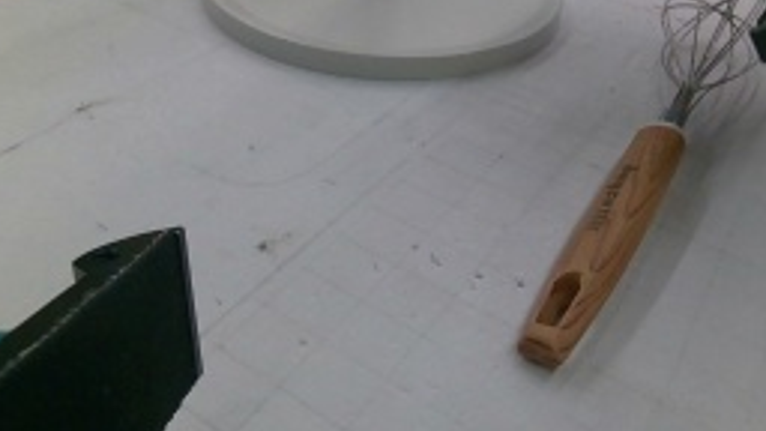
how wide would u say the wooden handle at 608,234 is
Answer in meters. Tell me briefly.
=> Probably around 0.021 meters.
